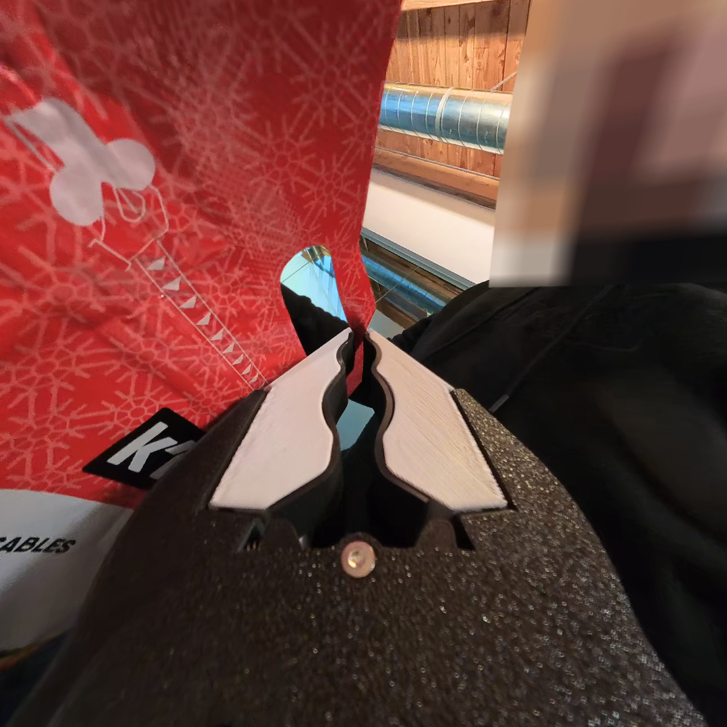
* **measured depth of the spot at pixel (x=520, y=650):** 4.2 cm
* **greater camera distance (the spot at pixel (x=273, y=167), the spot at pixel (x=437, y=89)):** the spot at pixel (x=437, y=89)
* **range to the spot at pixel (x=356, y=154):** 8.9 cm
* **the spot at pixel (x=526, y=671) depth:** 4.0 cm
* **the spot at pixel (x=397, y=278) distance from lens:** 338.0 cm
* **estimated depth of the spot at pixel (x=574, y=402):** 22.7 cm
